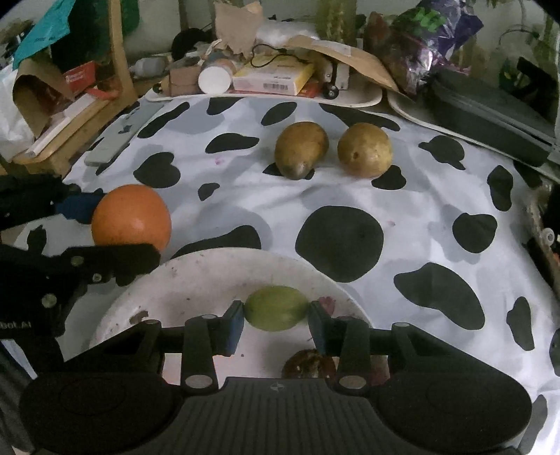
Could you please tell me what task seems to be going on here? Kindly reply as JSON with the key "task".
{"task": "moving fruit onto or off a plate with grippers"}
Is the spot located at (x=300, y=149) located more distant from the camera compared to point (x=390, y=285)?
yes
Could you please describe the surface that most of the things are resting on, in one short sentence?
They are on a table covered with a white cloth that has black, cow-like spots.
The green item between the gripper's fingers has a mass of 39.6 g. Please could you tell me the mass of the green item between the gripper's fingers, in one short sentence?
The green item has a mass of 39.6 g.
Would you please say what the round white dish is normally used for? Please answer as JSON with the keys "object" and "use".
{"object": "plate", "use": "serving or holding food"}
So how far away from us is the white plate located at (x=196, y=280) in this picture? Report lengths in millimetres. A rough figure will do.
The camera is separated from the white plate located at (x=196, y=280) by 182 millimeters.
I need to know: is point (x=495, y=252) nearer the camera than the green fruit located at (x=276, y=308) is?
no
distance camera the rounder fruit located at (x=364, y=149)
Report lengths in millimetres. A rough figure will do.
By my estimate, the rounder fruit located at (x=364, y=149) is 215 millimeters from the camera.
